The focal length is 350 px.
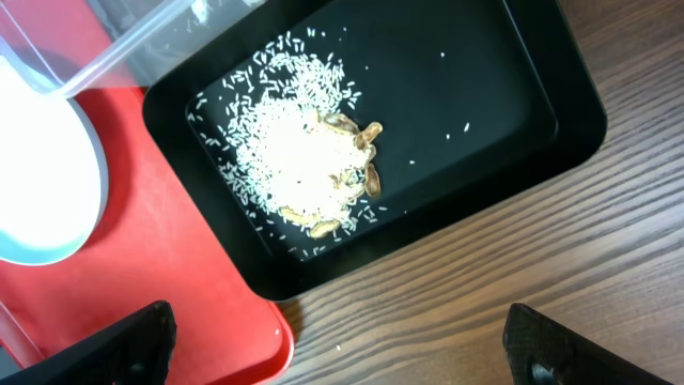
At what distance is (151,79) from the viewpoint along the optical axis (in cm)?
24.0

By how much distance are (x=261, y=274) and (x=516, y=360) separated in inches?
8.92

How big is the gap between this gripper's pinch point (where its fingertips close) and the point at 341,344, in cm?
24.6

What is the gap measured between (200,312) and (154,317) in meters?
0.27

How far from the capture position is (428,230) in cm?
24.5

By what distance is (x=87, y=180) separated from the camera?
1.004 feet

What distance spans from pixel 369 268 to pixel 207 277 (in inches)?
5.84

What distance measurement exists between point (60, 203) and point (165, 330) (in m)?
0.31

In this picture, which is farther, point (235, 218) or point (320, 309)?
point (320, 309)

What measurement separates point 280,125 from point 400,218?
119 mm

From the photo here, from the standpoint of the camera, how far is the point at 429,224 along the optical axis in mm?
252

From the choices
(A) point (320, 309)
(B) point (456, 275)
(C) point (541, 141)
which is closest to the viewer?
(C) point (541, 141)

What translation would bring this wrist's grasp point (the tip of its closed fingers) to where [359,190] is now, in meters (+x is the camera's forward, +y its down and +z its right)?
(0.177, -0.035, 0.017)

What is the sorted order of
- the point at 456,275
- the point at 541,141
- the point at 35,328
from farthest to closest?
1. the point at 35,328
2. the point at 456,275
3. the point at 541,141

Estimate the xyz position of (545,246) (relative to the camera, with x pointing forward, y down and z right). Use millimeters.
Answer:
(270, 43, 162)

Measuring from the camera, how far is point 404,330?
305 millimetres

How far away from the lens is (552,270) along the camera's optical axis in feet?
0.90

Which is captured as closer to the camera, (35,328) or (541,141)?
(541,141)

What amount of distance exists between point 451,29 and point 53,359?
0.26 metres

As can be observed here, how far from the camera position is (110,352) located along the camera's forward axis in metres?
0.07

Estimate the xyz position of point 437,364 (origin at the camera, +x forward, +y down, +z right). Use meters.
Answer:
(0.308, 0.154, 0.088)

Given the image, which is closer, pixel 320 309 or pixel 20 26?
pixel 20 26

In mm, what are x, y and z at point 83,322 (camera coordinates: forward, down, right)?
(353, 134, -262)

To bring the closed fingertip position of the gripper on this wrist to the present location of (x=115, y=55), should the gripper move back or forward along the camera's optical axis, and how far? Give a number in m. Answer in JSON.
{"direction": "forward", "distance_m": 0.079}

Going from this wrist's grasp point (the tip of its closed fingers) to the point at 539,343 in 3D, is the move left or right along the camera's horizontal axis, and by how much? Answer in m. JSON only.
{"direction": "right", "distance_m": 0.046}

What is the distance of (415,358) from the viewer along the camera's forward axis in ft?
1.02

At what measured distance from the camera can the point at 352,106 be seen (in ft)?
0.86
